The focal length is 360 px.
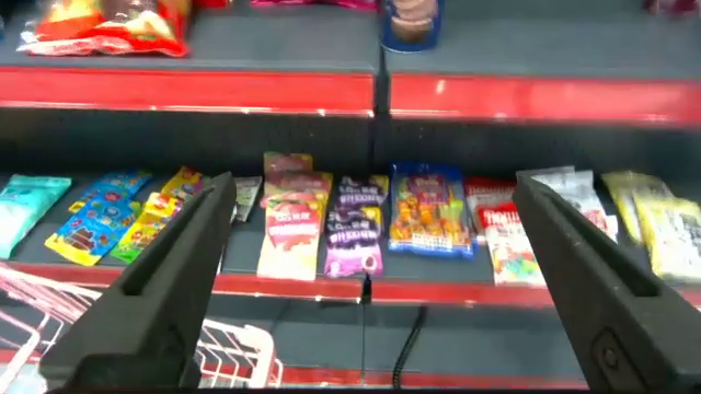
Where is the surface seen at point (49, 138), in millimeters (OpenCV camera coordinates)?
(-690, -146, 798)

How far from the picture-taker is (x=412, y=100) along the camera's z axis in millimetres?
357

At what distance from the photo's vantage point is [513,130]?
74.6 cm

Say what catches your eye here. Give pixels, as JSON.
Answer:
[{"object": "pink wire cart", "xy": [66, 317]}]

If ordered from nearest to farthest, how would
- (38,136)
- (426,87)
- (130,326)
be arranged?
1. (130,326)
2. (426,87)
3. (38,136)

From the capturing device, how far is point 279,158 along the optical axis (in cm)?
81.4

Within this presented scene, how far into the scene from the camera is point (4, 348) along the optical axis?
91.2 cm

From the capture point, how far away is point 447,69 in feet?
1.137

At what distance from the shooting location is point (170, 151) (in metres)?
0.818

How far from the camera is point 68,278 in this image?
27.54 inches

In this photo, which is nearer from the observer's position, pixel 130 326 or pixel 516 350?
pixel 130 326

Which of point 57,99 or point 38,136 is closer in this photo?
point 57,99

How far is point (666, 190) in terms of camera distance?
0.790m

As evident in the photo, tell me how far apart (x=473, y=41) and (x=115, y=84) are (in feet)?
1.281

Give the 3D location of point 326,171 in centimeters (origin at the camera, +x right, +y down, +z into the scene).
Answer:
(-6.1, -7.4, 84.4)

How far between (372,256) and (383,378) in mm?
429

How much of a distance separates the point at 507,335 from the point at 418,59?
88.3cm

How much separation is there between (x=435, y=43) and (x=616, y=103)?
189 millimetres
